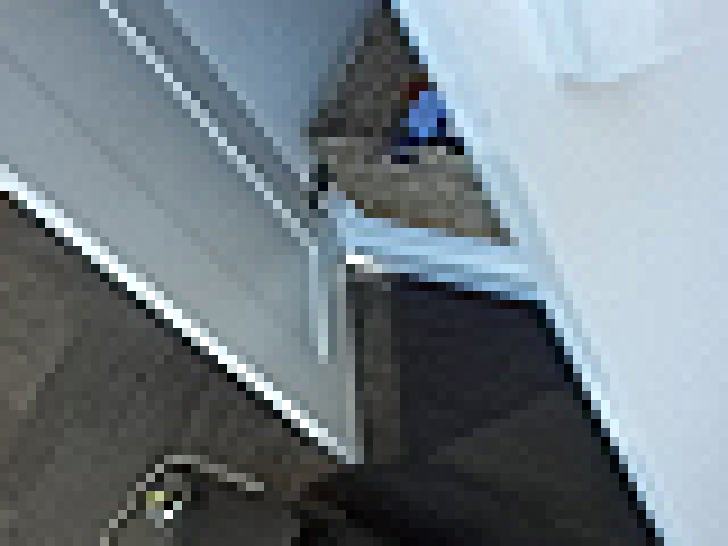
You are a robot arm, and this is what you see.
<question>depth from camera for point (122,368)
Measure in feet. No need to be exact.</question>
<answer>5 feet</answer>
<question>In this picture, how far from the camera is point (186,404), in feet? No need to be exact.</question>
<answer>4 feet</answer>
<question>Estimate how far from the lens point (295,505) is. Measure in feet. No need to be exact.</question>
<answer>3 feet</answer>
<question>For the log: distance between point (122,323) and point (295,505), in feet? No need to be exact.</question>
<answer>2 feet</answer>
